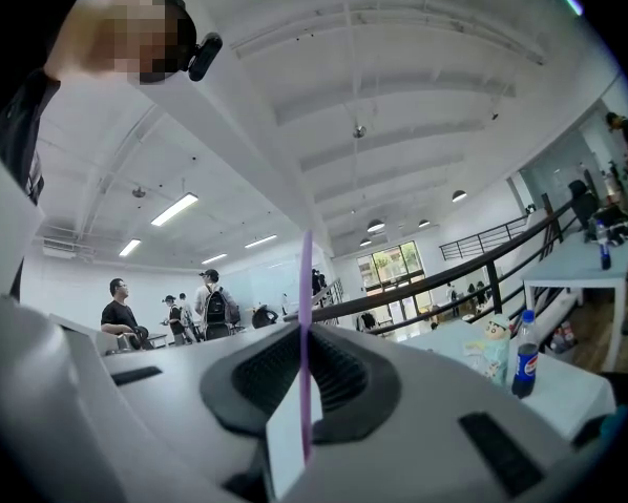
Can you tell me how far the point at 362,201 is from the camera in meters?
5.269

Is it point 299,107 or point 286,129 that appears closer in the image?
point 299,107

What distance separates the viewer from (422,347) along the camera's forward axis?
2.053 ft

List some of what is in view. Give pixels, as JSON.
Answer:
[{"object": "straw", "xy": [308, 286]}]

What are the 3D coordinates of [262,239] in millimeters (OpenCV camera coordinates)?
(-1655, -365, 4895)

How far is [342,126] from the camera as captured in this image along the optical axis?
2.401 meters

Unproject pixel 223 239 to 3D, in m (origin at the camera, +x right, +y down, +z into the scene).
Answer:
(-3.305, -0.411, 5.299)

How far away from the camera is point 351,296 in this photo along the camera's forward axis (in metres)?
6.869

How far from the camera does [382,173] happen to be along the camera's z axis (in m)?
4.121

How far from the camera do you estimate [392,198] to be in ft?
17.527

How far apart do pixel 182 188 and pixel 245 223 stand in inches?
95.21

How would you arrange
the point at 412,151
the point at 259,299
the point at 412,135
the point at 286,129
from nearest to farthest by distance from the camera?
1. the point at 286,129
2. the point at 412,135
3. the point at 412,151
4. the point at 259,299

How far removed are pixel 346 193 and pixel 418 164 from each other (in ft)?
7.997

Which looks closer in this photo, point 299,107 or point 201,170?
point 299,107

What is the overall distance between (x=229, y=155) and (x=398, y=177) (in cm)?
490.0

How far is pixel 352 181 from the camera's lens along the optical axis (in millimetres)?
4184

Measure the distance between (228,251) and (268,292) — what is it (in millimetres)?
2342

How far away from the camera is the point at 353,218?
629.7 cm
